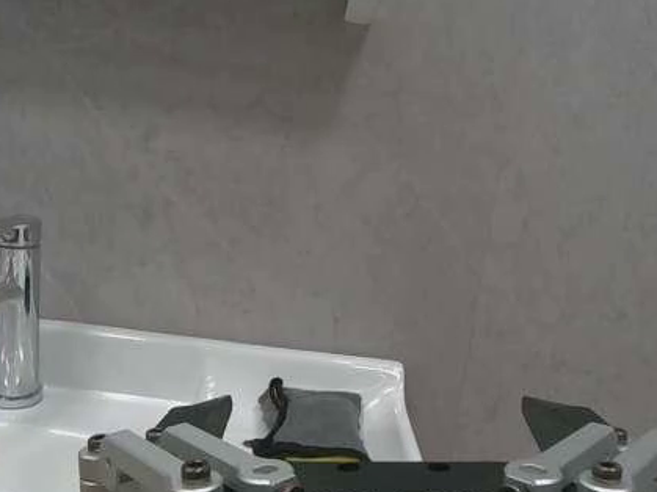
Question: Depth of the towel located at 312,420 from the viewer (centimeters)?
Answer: 55.7

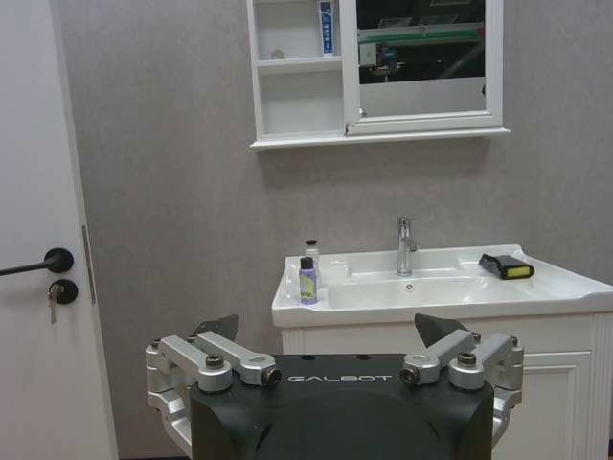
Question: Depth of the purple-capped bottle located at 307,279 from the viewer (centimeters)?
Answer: 97.0

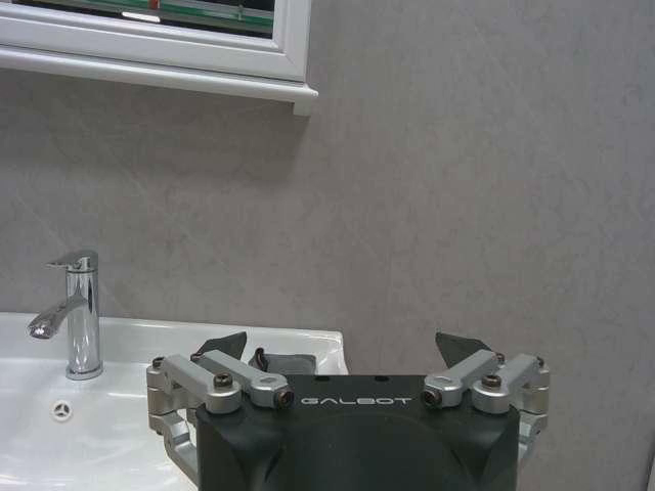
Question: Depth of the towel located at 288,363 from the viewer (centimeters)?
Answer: 60.1

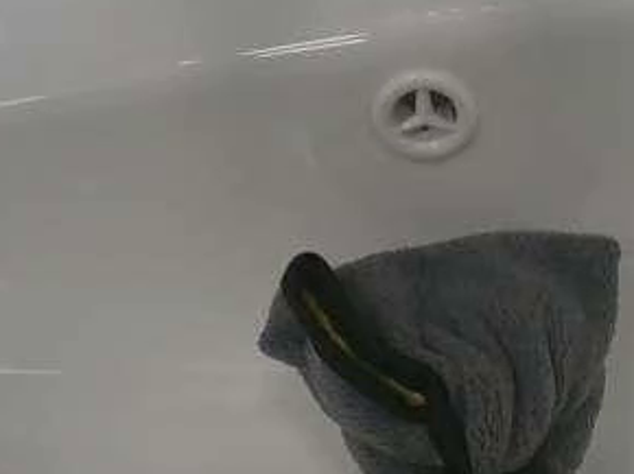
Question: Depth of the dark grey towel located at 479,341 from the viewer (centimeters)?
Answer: 18.5

